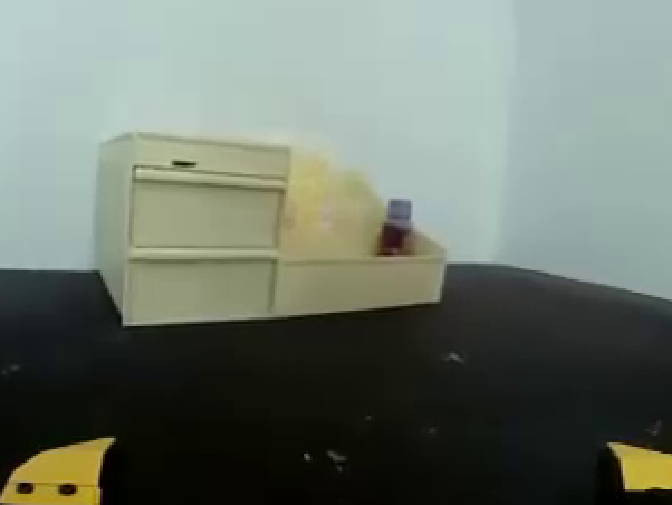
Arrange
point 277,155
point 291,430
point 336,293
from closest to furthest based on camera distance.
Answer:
1. point 291,430
2. point 277,155
3. point 336,293

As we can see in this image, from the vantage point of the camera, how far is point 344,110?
66.2 cm

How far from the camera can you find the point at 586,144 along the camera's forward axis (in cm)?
74.4

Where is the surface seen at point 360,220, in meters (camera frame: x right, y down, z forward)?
(0.031, -0.041, 0.597)

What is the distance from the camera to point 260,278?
15.63 inches

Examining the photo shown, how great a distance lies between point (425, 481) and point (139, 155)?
11.10 inches

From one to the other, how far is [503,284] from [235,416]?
544 mm

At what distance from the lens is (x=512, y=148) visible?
87.3cm

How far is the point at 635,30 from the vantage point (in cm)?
63.2

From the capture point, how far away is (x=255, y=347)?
33.1cm

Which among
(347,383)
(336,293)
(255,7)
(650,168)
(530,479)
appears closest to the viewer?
(530,479)

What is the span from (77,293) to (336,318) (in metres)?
0.250

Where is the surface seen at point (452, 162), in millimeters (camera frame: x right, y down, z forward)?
(203, -158, 802)

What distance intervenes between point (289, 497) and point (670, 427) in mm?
226

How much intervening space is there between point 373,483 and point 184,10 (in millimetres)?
544

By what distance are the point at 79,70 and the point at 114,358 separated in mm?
355

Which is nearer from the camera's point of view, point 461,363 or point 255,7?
point 461,363

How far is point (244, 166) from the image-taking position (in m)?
0.369

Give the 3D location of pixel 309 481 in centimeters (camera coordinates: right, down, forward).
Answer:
(-1.1, 9.3, 17.7)

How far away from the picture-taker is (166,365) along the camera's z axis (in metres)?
0.278

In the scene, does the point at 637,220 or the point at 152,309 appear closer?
the point at 152,309

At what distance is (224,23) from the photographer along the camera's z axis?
21.06 inches

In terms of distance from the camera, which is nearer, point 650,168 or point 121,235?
point 121,235
